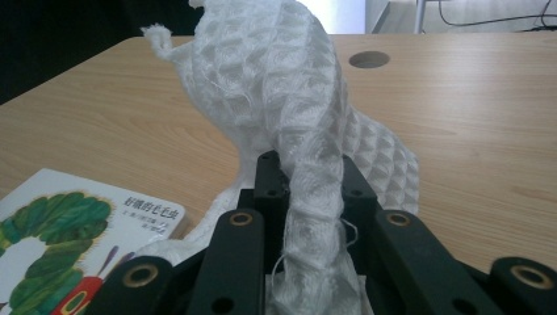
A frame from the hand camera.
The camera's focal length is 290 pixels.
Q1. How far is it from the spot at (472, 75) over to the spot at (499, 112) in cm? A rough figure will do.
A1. The distance is about 7 cm.

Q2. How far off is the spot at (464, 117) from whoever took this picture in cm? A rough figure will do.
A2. That's 25 cm.

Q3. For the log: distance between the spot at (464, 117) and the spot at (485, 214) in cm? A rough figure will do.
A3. They're about 11 cm apart.

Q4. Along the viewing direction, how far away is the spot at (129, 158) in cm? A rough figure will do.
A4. 29 cm.

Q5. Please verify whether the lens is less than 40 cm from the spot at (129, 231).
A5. yes

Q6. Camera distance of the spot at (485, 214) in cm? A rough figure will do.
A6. Estimated at 18 cm.

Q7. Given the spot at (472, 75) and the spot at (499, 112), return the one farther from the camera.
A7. The spot at (472, 75) is farther.

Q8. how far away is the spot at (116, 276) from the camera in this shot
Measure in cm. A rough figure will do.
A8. It's about 5 cm away.

